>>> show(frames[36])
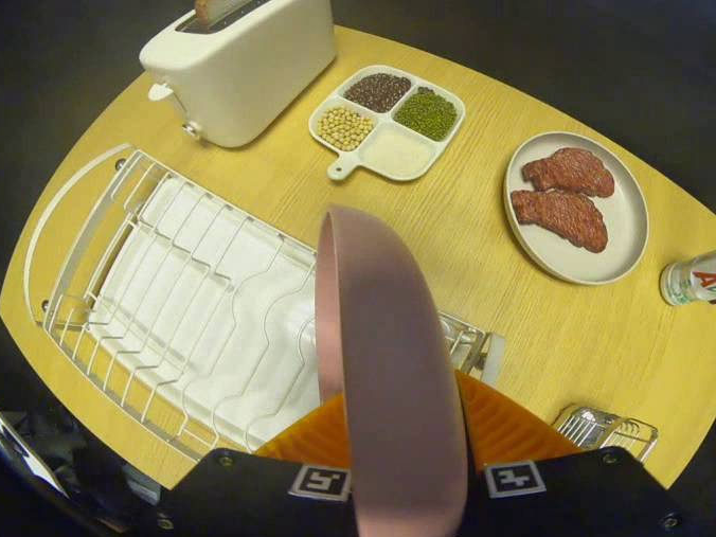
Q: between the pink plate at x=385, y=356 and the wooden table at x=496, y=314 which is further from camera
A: the wooden table
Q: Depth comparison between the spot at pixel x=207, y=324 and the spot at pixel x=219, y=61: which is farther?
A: the spot at pixel x=207, y=324
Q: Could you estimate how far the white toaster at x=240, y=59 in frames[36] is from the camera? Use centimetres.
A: around 25.9 centimetres
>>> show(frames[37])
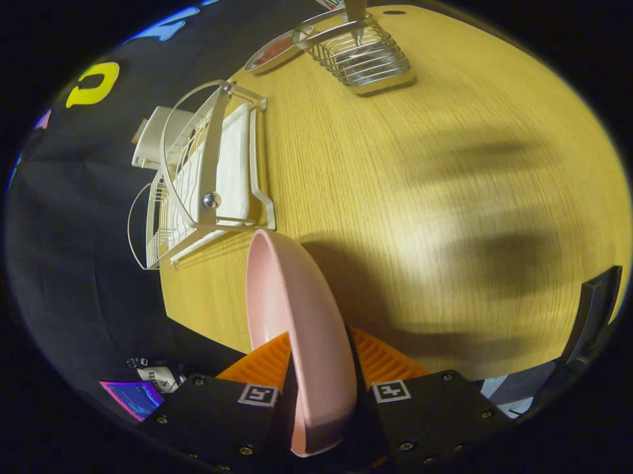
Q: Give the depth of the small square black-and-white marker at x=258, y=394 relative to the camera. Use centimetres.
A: around 5.7 centimetres
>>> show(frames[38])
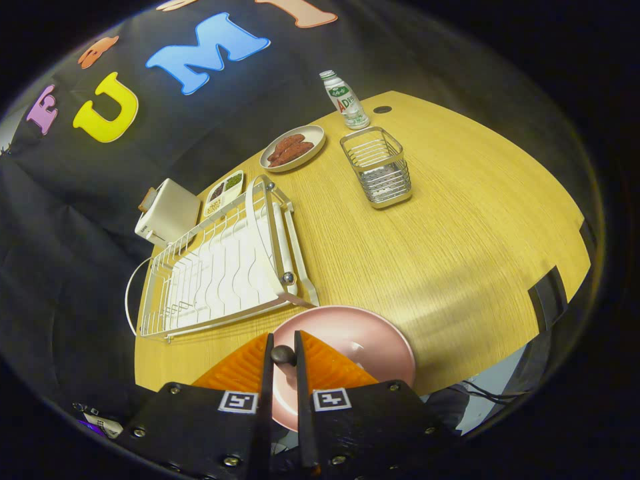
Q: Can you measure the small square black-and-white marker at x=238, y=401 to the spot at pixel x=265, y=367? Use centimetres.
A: around 3.6 centimetres
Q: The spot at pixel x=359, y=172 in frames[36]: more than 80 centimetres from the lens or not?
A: no
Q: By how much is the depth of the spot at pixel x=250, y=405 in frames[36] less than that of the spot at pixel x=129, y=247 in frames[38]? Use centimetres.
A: 52.3 centimetres
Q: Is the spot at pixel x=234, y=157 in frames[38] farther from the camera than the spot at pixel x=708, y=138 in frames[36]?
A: yes
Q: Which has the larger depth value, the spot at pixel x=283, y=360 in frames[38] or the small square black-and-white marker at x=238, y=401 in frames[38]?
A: the spot at pixel x=283, y=360 in frames[38]
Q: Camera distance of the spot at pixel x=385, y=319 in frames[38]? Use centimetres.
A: around 21.5 centimetres
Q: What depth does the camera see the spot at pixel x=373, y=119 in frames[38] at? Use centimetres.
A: around 47.0 centimetres
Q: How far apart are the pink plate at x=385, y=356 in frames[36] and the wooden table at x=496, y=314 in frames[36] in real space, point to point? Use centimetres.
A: around 26.7 centimetres
